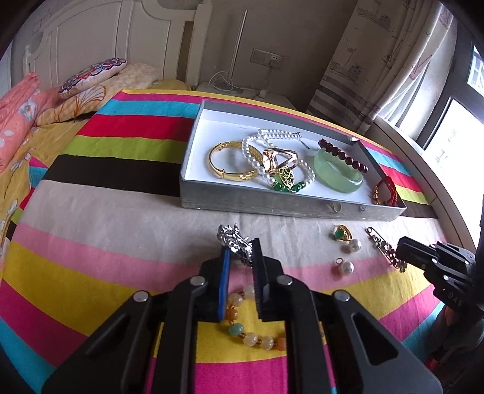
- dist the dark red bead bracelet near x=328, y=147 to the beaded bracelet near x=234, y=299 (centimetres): 22.5
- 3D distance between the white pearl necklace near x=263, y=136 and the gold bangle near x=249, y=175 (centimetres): 8.2
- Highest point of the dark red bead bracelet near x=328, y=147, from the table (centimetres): 3.5
